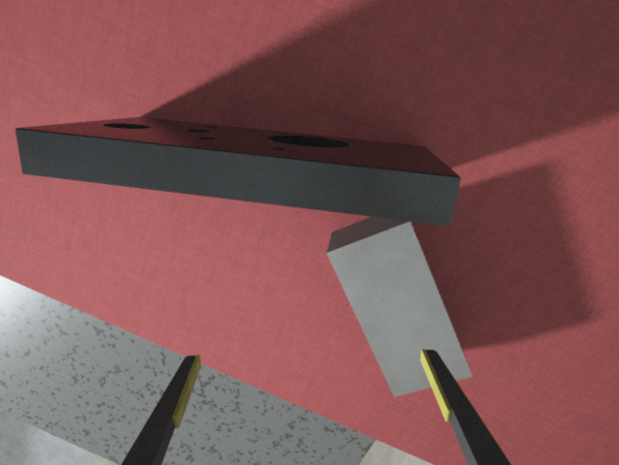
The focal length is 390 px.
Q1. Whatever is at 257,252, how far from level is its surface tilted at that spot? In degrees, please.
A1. 0

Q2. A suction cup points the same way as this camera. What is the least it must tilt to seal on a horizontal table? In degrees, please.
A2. 21

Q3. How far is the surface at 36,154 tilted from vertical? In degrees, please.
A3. 90

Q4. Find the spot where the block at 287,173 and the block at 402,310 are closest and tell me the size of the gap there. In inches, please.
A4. 0.7

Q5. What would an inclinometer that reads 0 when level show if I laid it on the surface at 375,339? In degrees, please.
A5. 0

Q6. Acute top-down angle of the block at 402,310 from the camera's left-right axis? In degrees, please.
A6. 65

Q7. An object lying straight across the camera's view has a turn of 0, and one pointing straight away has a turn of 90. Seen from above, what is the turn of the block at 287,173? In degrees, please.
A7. 5

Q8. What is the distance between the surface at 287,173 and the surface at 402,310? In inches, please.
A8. 5.0

